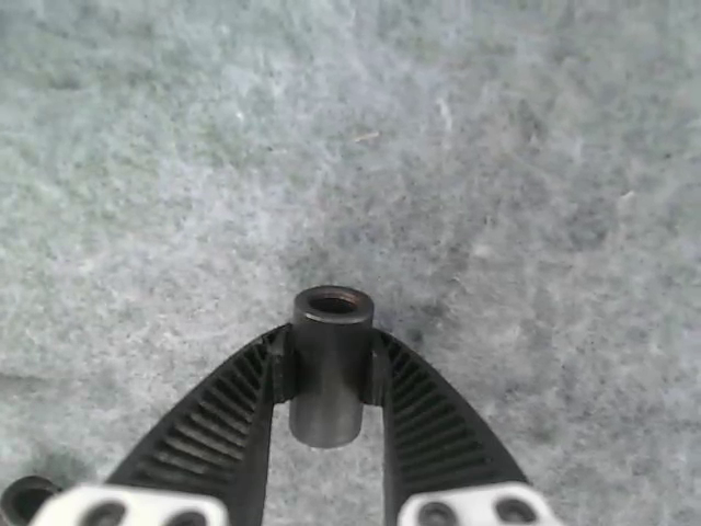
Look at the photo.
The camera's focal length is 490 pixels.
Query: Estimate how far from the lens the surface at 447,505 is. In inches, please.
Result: 2.9 in
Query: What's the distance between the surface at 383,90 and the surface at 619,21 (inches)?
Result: 2.2 in
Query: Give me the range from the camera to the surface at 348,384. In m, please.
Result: 0.113 m
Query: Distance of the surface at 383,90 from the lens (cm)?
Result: 11.5 cm
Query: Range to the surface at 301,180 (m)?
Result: 0.119 m
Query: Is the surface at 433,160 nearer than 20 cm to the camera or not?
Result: yes
